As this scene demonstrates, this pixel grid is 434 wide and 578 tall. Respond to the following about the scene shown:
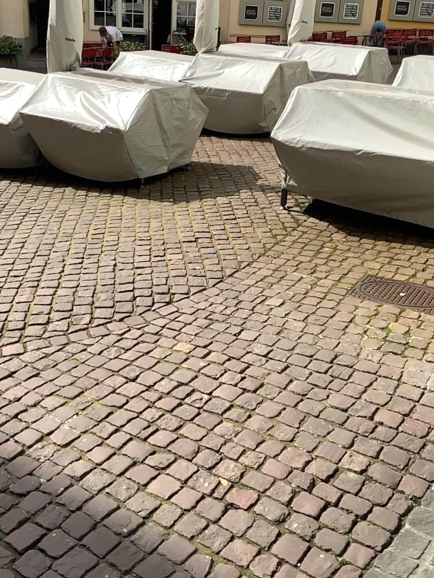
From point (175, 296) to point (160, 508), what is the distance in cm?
182

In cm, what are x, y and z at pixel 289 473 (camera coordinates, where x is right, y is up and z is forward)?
(26, -66, 246)

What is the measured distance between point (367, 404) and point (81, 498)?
4.10 feet

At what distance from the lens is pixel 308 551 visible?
6.91ft

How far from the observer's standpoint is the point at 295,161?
482 centimetres

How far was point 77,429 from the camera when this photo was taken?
2.73 metres

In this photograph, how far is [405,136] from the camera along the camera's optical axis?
4.64 metres

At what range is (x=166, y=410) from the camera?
285 cm

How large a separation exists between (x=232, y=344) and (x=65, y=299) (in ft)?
3.73

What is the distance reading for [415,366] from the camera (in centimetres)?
317

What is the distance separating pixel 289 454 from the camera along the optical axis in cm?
256

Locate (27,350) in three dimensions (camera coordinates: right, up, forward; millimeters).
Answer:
(-953, -309, 3379)

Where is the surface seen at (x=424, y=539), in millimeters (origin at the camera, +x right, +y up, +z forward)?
(654, -788, 2165)

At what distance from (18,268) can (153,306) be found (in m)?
1.11

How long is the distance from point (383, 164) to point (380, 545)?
114 inches

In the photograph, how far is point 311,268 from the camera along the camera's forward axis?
4.32m

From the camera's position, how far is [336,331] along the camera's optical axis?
3519 mm
